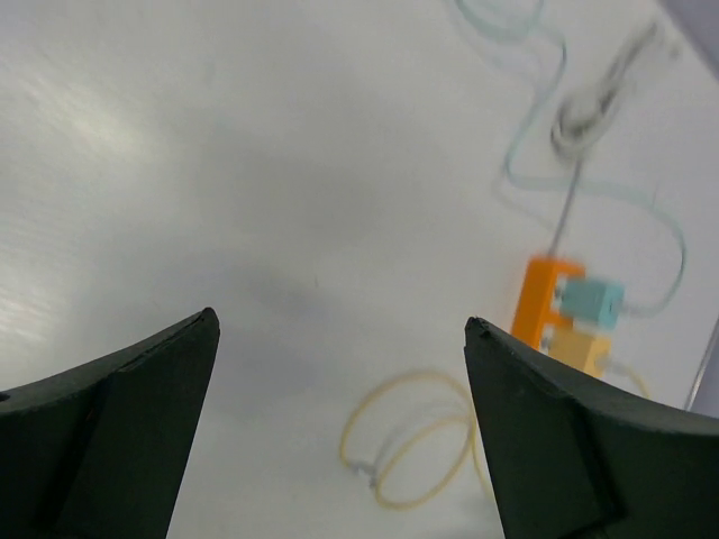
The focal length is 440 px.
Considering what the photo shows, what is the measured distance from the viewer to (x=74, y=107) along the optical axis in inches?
10.12

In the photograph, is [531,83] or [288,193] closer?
[288,193]

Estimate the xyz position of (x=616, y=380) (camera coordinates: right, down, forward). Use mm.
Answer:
(318, 133, 537)

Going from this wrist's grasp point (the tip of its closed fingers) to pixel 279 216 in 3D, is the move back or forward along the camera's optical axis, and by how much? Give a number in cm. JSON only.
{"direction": "forward", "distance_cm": 17.2}

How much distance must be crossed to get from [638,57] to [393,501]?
1.725 ft

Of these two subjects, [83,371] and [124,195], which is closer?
[83,371]

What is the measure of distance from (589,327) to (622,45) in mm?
300

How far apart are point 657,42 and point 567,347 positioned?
360 mm

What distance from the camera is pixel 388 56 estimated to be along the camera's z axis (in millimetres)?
341

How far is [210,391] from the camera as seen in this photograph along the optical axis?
31.8 cm

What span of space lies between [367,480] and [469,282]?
0.201m

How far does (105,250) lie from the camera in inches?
10.83

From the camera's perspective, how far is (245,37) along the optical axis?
0.961 ft

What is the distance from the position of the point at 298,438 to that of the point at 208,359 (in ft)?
0.780

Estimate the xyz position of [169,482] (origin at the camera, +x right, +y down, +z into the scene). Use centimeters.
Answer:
(-4.9, 5.4, 11.3)

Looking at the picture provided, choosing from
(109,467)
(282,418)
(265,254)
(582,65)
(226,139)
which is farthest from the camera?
(582,65)

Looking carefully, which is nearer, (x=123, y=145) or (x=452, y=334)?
(x=123, y=145)

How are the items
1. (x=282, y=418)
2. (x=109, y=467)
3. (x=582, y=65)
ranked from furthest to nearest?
1. (x=582, y=65)
2. (x=282, y=418)
3. (x=109, y=467)

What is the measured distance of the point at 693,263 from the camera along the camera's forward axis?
575mm

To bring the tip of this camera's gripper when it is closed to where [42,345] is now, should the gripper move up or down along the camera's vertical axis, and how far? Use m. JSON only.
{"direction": "down", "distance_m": 0.027}

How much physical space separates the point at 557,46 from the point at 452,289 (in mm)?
255

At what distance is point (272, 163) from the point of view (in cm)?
31.3

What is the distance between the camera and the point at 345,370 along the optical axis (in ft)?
1.197

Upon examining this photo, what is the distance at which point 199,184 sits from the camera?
294 mm

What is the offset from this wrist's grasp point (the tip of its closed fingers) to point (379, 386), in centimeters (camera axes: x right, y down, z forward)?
(2.4, 8.2, 23.3)

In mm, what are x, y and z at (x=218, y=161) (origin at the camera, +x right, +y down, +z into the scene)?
(-94, -75, 297)

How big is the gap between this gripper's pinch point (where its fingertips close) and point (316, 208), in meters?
0.197
